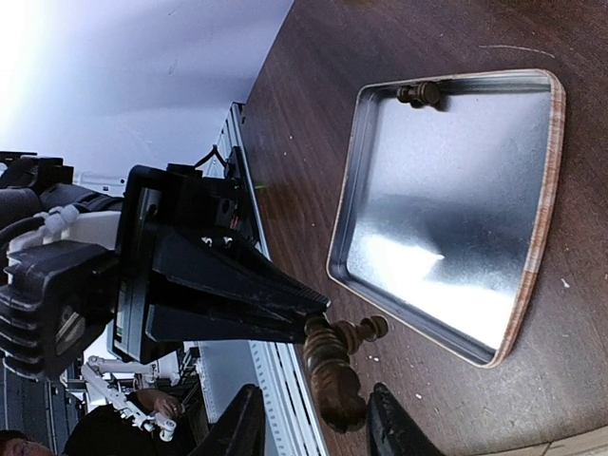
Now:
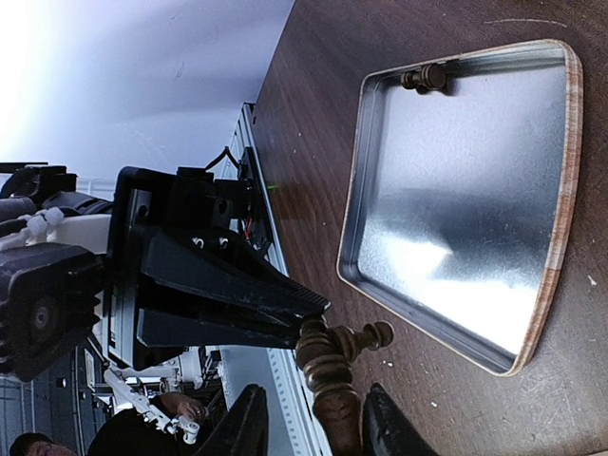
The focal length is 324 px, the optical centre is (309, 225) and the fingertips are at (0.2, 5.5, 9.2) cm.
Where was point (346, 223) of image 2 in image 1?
[337, 225]
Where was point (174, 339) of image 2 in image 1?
[184, 334]
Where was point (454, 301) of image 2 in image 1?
[439, 300]
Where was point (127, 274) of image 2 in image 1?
[137, 270]
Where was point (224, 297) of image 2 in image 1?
[235, 295]
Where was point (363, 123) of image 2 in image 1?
[357, 131]
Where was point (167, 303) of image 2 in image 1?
[176, 299]
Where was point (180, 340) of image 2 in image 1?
[188, 335]
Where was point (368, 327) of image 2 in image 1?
[365, 321]
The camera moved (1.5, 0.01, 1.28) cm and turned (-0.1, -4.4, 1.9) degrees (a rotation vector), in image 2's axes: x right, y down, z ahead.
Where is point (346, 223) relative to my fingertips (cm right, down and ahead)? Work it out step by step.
Same point in image 1: (337, 225)
Lens distortion: small
Corrected for the turn = (337, 225) rotated by (0.1, 4.4, -1.9) degrees = (362, 223)
Parallax in x = 362 - 346 = 16 px
Pixels from centre = 362 - 309 = 53 px
Depth = (focal length * move right - pixels from centre * move ahead) / parallax = (324 * 1.5 - 53 * 1.28) / 16 = (486 - 67.84) / 16 = 418.16 / 16 = 26.1 cm
Right of the camera = (x - centre x) * depth / focal length = (346 - 309) * 26.1 / 324 = 3.0 cm
Down from the camera = (y - centre y) * depth / focal length = (223 - 225) * 26.1 / 324 = -0.2 cm
Offset = (right, down, depth) - fingertips = (3.0, -0.2, 26.1) - (0.2, 5.5, 9.2) = (2.8, -5.7, 16.9) cm
Between the fingers? no
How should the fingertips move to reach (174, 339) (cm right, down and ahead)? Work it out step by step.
Same point in image 1: (184, 334)
Lens distortion: too large to triangulate
Depth by eye ≈ 12.4 cm
Right of the camera ≈ -5.8 cm
Down from the camera ≈ 4.9 cm
Offset = (right, down, depth) - fingertips = (-5.8, 4.9, 12.4) - (0.2, 5.5, 9.2) = (-6.0, -0.6, 3.2) cm
Between the fingers? no
